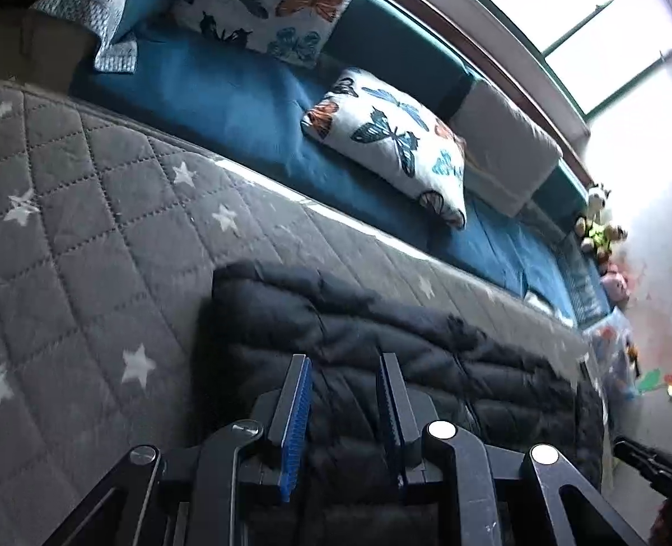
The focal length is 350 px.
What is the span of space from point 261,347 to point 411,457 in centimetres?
15.0

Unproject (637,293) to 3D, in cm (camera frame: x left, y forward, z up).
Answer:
(-167.3, 138.2, -11.6)

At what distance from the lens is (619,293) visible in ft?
4.608

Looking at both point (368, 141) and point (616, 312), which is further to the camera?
point (616, 312)

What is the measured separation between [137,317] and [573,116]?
286.5 centimetres

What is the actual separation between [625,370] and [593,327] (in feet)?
1.048

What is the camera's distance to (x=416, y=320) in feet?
0.984

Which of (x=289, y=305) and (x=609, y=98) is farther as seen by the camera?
(x=609, y=98)

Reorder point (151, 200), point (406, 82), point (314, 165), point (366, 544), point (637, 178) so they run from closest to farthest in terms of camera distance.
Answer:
point (366, 544), point (151, 200), point (314, 165), point (406, 82), point (637, 178)

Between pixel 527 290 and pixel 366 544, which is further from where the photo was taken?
pixel 527 290

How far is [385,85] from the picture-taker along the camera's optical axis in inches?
45.06

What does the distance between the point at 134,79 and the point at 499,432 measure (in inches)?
39.79

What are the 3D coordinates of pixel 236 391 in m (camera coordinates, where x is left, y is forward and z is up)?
(0.057, 0.184, -0.067)

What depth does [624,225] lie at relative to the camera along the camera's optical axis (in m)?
1.589

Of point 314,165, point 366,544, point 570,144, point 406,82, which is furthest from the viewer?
point 570,144

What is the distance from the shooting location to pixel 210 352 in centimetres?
20.6

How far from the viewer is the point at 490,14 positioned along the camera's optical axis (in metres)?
1.504

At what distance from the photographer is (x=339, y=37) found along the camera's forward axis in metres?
1.113

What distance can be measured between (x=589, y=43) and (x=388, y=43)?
5.942 feet

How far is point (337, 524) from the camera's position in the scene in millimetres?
170

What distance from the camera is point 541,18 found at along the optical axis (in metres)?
1.528

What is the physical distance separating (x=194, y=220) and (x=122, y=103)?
25.65 inches

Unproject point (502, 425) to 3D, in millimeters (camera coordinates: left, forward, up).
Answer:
(-158, 281, -147)
